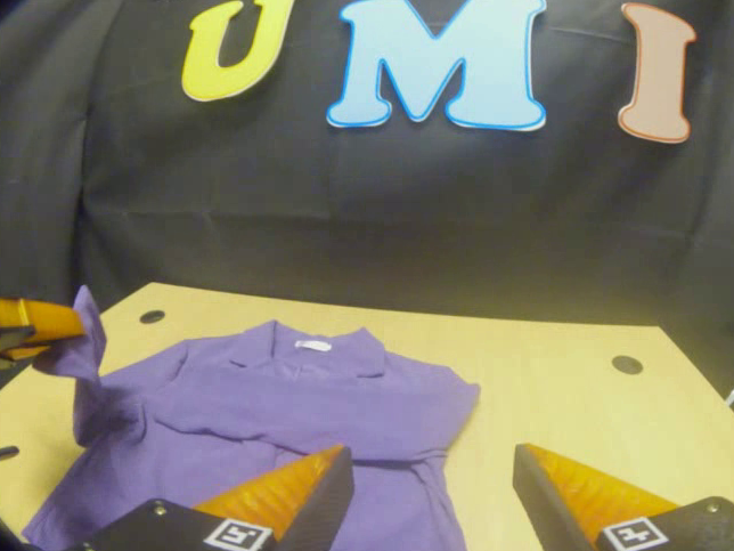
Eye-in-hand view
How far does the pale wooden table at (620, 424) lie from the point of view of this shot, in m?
0.338 m
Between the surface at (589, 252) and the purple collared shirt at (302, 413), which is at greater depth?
the surface at (589, 252)
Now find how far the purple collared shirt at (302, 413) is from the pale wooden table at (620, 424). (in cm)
38.7 cm
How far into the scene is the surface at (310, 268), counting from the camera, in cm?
69.0 cm
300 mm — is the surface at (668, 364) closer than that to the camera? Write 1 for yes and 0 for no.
0
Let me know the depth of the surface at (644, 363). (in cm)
44.7 cm
